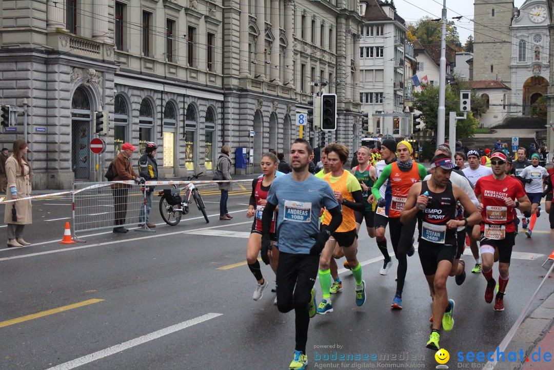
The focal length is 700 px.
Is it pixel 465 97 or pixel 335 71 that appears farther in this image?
pixel 335 71

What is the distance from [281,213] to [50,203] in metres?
18.2

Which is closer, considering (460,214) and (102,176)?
(460,214)

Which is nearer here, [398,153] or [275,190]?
[275,190]

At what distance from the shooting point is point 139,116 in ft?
117

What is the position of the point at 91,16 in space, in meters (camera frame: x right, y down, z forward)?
(-8.29, -7.53, 31.30)

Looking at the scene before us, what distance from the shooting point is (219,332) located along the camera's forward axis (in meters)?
6.68

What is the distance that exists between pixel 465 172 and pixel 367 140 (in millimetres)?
67717

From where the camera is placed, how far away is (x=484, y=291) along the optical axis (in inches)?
355

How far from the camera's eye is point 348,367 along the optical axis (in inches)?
224

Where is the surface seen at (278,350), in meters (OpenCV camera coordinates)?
(0.02, 1.45, 6.14)

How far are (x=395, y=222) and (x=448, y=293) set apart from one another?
3.65ft

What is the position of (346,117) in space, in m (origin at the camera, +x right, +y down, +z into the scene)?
(6.88, -6.63, 69.31)

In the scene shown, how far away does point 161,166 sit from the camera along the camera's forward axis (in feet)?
124

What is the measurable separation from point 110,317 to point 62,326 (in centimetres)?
53

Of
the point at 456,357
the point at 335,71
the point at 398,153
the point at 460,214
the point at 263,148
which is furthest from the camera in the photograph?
the point at 335,71

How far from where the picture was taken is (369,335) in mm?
6664

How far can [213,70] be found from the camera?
4381 centimetres

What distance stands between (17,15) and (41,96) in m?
3.26

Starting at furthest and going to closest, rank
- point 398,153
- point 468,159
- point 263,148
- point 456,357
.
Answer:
1. point 263,148
2. point 468,159
3. point 398,153
4. point 456,357

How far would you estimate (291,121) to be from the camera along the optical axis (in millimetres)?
54969

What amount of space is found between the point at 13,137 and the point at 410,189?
24317mm

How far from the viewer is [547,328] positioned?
22.6ft
